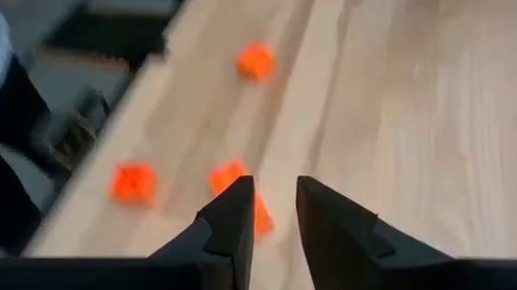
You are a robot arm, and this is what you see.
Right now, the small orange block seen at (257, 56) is 28.8 cm from the gripper tips.
